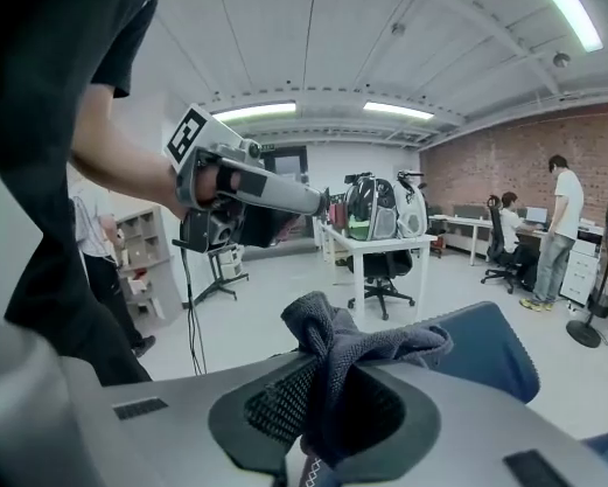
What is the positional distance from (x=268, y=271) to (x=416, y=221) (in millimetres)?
2786

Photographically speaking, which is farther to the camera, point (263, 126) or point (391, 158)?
point (391, 158)

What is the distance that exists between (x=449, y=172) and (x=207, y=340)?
532.0 cm

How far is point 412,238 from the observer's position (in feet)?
3.428

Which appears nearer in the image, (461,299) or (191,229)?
(191,229)

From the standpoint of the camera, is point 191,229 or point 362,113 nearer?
point 191,229

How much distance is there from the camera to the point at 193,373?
1.071m

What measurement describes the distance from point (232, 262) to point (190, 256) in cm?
76.7

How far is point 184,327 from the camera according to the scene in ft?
5.601

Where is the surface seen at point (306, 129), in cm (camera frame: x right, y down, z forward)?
(-0.5, -268.3, 386.8)

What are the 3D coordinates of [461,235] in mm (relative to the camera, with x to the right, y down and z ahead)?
(3385, -271, 2989)

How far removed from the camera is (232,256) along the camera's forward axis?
3080mm

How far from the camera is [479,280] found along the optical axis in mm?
1713

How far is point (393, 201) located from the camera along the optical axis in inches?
40.39

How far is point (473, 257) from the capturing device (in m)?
2.213

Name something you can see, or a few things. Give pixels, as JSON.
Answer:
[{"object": "cloth", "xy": [348, 355]}]

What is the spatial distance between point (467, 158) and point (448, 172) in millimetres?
608

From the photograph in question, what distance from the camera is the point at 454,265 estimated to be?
7.831 ft
